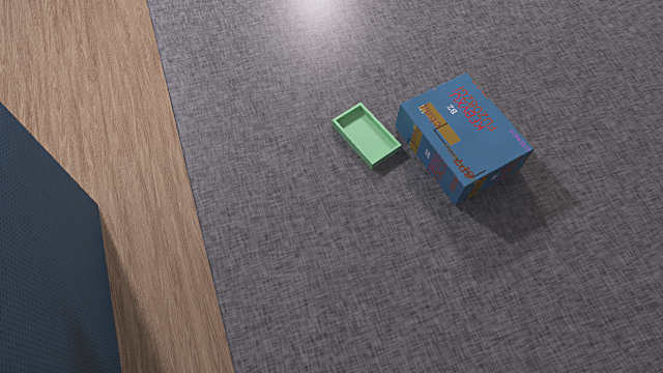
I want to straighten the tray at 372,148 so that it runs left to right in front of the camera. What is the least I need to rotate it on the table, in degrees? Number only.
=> 53
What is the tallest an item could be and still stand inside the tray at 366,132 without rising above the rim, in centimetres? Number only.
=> 0.8
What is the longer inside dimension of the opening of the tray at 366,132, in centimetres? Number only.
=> 6.9
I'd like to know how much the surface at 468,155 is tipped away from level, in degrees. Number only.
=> 0
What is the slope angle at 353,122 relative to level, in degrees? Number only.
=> 0
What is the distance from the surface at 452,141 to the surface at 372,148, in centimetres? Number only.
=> 9.3
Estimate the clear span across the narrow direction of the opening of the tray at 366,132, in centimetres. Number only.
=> 3.7
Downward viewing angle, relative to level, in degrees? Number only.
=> 63
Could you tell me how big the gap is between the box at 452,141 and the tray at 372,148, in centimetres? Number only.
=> 1.2
